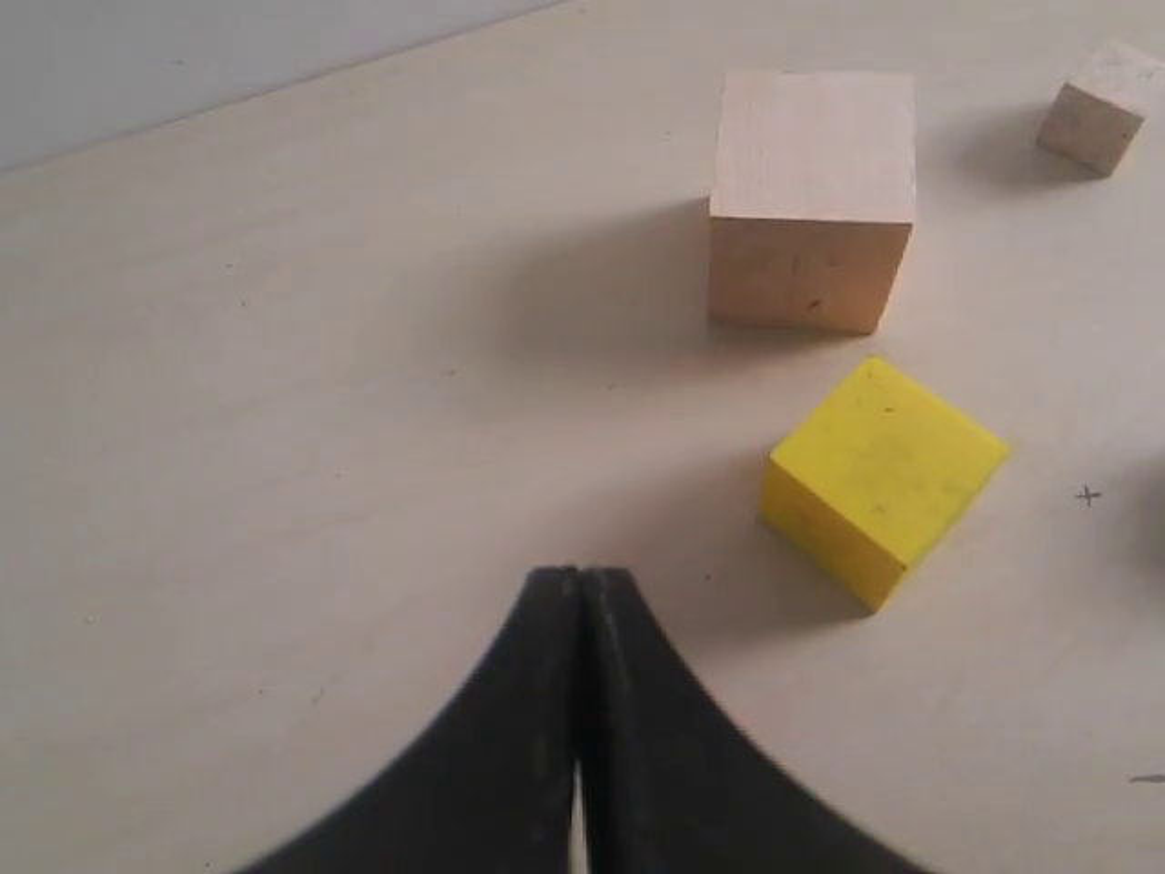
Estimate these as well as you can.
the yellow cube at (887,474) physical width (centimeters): 5.8
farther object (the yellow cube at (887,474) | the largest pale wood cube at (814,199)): largest pale wood cube
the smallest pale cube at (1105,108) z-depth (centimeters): 41.8
